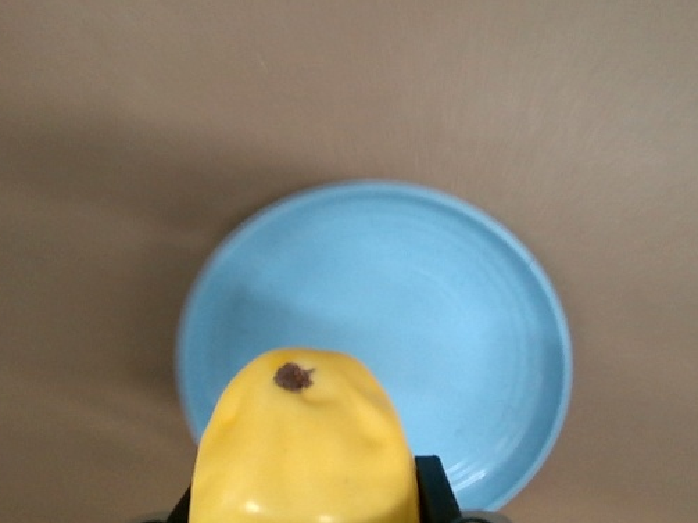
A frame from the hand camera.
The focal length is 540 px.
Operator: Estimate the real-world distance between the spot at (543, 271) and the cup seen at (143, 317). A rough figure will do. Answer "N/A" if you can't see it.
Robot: N/A
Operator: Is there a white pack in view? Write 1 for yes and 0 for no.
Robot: 0
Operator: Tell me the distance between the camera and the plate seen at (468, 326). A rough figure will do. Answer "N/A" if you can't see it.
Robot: Estimated at 27 centimeters.
